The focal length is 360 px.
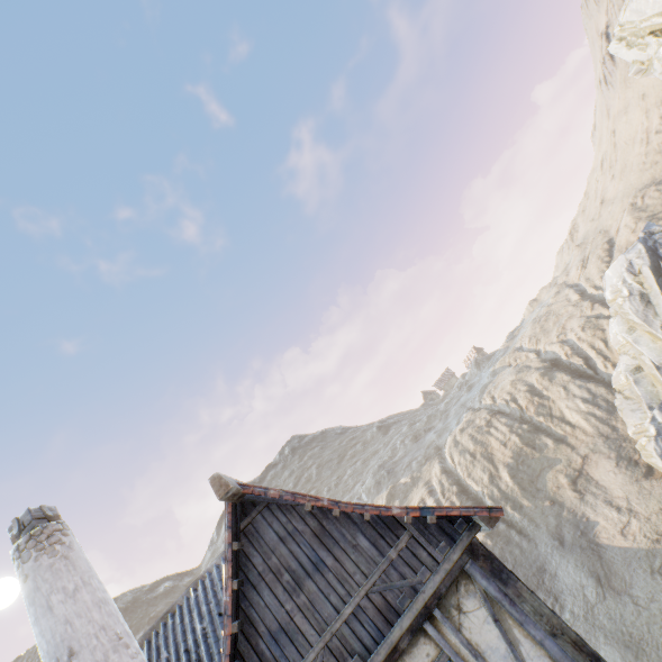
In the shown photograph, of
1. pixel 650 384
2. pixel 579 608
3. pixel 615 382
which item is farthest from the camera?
pixel 615 382

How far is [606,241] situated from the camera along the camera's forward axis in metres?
43.7

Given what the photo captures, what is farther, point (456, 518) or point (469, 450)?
point (469, 450)

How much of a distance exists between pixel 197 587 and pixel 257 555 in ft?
11.6

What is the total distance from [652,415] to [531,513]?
11.5 meters

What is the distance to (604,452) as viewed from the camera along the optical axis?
2704 centimetres

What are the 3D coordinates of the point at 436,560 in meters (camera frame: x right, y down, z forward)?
(1.46, 3.15, 4.95)

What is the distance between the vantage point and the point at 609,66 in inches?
2173

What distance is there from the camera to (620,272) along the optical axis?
27223 millimetres

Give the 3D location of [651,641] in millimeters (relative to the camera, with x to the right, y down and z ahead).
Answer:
(15284, 14771, 17087)

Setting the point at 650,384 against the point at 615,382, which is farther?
the point at 615,382

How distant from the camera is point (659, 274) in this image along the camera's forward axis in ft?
78.0

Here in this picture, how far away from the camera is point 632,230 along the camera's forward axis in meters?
37.5

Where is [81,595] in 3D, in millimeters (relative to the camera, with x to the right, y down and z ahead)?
(-3477, 3682, 5048)

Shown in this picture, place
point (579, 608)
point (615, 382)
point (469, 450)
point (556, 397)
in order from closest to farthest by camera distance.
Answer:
point (579, 608) → point (615, 382) → point (556, 397) → point (469, 450)

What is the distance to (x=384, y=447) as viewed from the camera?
77117 millimetres

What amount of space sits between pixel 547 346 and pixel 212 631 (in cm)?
4657

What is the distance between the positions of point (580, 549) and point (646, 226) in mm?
22330

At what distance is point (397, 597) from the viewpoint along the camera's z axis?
4.80 m

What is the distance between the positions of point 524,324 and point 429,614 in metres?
68.4

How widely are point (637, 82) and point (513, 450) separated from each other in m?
52.5

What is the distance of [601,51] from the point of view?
5765 cm

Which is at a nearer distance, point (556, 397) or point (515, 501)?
point (515, 501)
